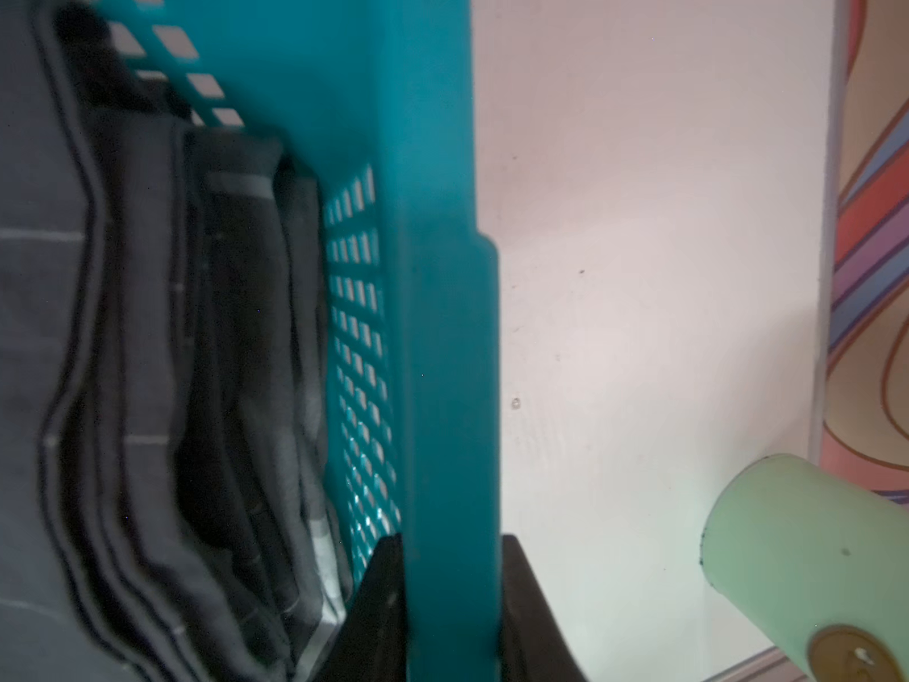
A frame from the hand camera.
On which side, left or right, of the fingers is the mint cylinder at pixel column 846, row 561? right
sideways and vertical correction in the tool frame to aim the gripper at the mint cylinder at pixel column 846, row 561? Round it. right 0.19 m; down 0.09 m
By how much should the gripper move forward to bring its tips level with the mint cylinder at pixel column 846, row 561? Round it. 0.06 m
